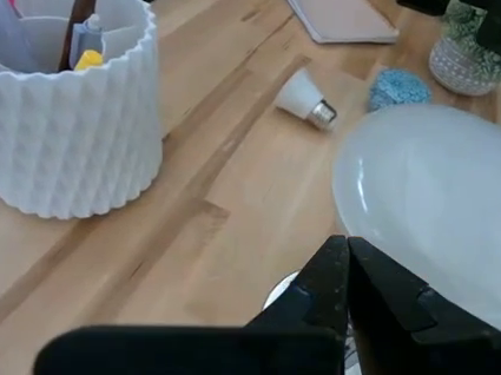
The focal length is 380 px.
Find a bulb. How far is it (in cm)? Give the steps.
Pixel: (301, 100)
Edge pixels: (285, 84), (334, 110)
Span in pixels = sqrt((334 - 285)^2 + (110 - 84)^2) = 55 px
Actual span ≈ 5.3 cm
Depth = focal length * actual span / span in pixels = 380 * 5.3 / 55 = 36.6 cm
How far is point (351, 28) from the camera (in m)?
0.510
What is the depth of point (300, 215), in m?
0.312
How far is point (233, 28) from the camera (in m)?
0.457
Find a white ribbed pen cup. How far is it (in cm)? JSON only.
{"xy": [57, 130], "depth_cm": 19.7}
